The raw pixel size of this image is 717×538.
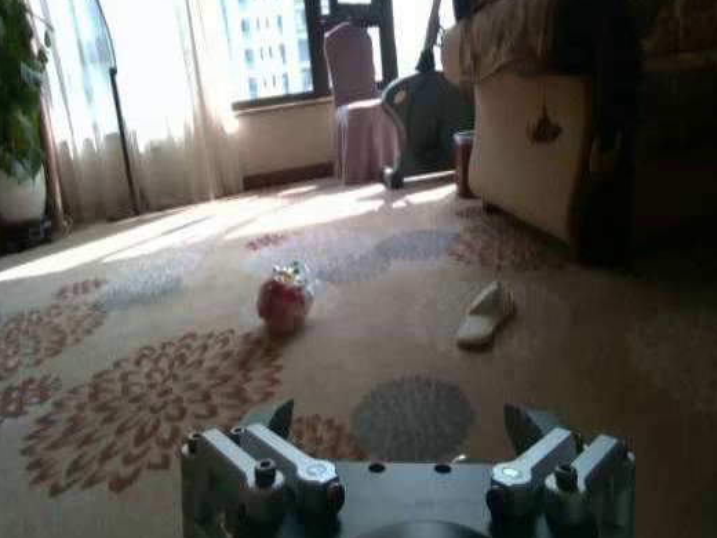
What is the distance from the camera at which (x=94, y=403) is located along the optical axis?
1112 mm

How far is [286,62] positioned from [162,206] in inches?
51.54

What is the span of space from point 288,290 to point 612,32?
107.5 cm

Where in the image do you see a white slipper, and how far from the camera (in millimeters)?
(487, 313), 1160 millimeters

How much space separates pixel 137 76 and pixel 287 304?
2.783 meters

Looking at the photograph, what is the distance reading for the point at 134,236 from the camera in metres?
2.700

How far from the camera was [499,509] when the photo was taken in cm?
11.5

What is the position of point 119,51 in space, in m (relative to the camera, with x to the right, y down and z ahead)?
(-1.735, -1.185, 3.325)

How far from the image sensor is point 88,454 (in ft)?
3.058

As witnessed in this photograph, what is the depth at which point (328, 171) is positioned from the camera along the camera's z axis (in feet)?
12.505

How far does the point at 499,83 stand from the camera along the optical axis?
6.013 ft

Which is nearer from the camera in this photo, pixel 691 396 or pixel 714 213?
pixel 691 396

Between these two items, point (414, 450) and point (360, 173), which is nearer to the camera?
point (414, 450)

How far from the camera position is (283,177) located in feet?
12.304

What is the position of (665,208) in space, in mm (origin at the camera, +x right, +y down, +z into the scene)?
(979, -144, 1388)

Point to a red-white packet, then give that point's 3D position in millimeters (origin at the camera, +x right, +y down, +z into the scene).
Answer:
(283, 302), at (-209, 71, 1273)

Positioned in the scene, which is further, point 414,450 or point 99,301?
point 99,301

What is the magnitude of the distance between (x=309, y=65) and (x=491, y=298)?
301.3cm

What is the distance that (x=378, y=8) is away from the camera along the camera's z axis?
378.1cm
